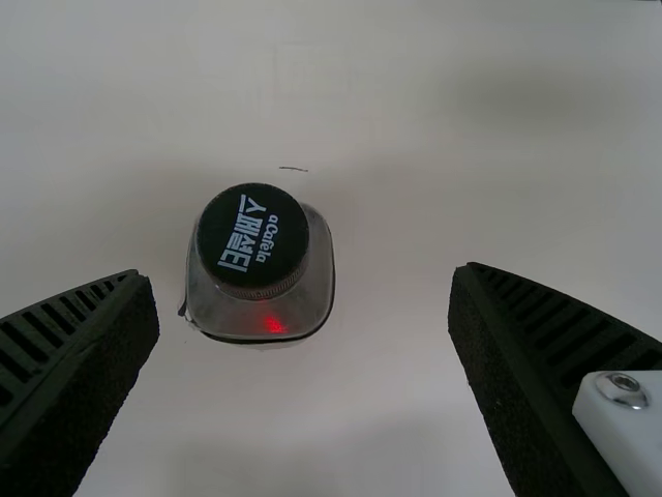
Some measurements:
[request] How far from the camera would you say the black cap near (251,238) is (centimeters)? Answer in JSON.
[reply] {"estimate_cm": 13.7}
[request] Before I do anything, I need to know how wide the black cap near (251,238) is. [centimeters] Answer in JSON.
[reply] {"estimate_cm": 3.8}
